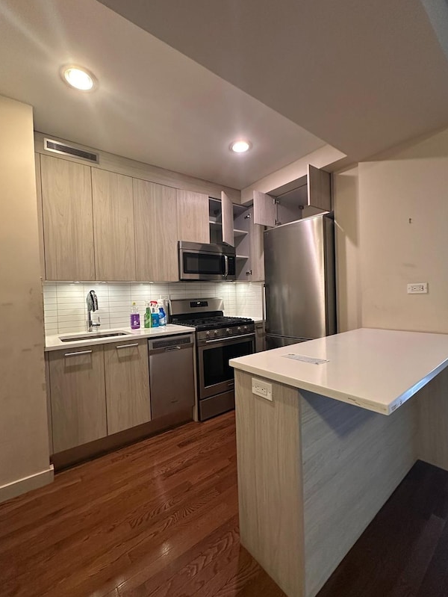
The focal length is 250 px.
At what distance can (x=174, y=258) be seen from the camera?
8.94 ft

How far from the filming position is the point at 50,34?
1240 mm

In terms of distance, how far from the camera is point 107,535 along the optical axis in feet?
4.31

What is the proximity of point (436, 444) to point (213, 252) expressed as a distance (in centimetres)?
256

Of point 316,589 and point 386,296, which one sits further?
point 386,296

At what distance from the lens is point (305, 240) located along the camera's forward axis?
2578mm

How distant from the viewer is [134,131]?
2.01 meters

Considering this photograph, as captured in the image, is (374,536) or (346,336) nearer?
(374,536)

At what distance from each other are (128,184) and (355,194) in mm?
2135

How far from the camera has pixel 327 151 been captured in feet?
7.61

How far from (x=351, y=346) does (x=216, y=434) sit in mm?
1495

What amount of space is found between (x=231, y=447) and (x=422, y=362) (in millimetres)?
1568

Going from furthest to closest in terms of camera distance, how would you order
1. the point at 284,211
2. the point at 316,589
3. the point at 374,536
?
the point at 284,211
the point at 374,536
the point at 316,589

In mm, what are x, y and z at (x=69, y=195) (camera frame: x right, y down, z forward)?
(-1278, -852, 2088)

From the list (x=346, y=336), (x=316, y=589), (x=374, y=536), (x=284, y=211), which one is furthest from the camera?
(x=284, y=211)

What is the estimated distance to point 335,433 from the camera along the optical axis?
3.60 ft

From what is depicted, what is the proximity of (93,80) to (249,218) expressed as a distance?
7.03ft

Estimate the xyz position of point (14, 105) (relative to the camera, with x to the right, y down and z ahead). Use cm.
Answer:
(-136, -125, 164)

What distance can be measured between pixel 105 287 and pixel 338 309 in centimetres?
236

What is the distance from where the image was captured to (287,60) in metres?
1.15

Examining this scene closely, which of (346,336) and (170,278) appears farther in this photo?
(170,278)

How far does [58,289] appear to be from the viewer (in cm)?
229

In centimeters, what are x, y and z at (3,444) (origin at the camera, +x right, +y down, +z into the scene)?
(-140, 93, 158)
